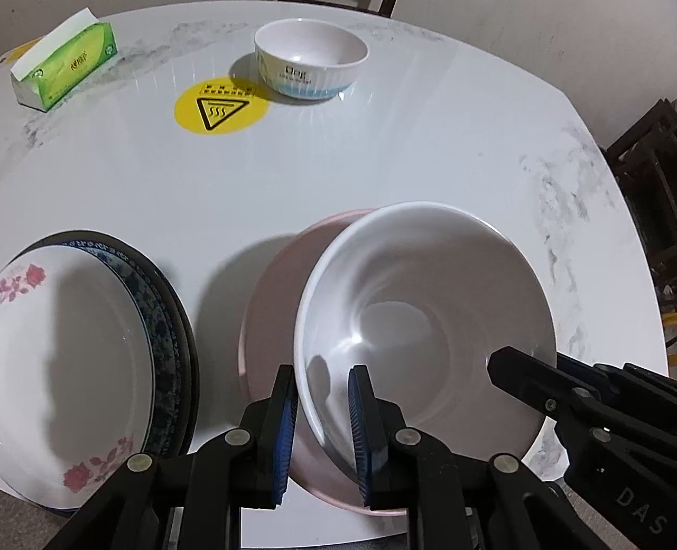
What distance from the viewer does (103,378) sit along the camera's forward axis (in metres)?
0.163

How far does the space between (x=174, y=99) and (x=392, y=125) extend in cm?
23.3

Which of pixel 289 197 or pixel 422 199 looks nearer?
pixel 289 197

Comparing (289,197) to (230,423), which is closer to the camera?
(230,423)

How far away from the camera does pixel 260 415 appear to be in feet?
0.295

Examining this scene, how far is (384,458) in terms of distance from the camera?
7.1cm

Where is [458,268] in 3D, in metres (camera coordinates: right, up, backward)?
(0.057, 0.003, -0.147)

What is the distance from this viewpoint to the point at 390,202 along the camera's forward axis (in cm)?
27.7

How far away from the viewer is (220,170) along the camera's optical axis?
0.825 ft

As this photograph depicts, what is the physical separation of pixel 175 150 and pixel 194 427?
22.9cm

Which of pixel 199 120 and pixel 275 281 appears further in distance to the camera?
pixel 199 120

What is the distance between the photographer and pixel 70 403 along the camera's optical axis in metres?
0.149

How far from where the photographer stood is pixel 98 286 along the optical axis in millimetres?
162

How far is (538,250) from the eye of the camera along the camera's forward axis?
0.305 m

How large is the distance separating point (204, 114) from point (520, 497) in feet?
1.145

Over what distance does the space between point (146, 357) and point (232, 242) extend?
107 millimetres

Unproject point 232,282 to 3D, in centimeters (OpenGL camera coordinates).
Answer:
(-7.4, -0.5, -21.9)

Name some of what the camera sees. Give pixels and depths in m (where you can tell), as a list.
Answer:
- flowered white plate (58, 371): 0.155 m
- green tissue box (65, 65)
- white marble table (379, 155): 0.296 m
- yellow warning sticker (220, 110): 0.278 m
- pink bowl (269, 303): 0.155 m
- blue-patterned plate (163, 315): 0.176 m
